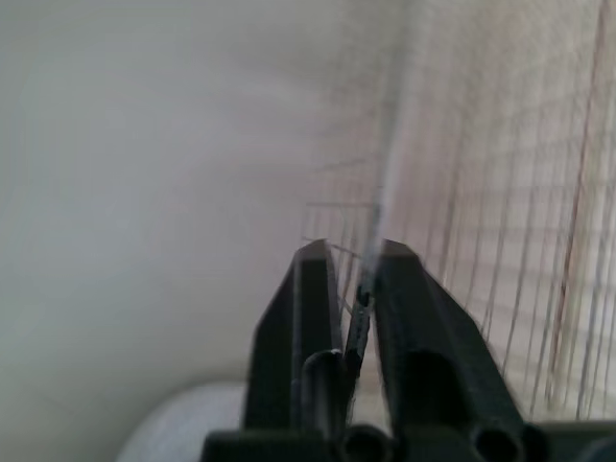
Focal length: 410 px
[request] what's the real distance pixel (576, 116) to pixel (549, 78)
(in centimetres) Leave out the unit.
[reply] 2.8
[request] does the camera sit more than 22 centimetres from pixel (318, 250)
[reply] No.
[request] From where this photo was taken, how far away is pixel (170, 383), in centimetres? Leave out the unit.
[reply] 17.4
